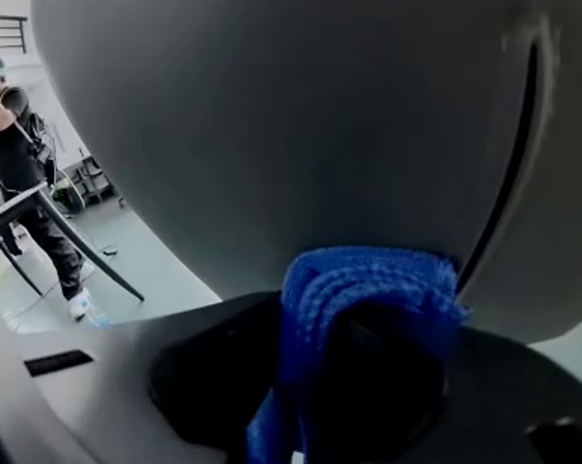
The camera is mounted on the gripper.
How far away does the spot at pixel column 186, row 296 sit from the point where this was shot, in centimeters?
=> 114.1cm.
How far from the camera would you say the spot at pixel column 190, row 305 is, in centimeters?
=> 108.5cm.
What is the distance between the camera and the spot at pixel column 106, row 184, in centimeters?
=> 316.3cm.
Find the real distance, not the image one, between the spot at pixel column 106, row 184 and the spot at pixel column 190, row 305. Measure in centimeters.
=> 343.5cm.
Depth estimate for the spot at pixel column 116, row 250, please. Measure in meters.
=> 1.660m.
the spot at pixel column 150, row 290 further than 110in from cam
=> No.
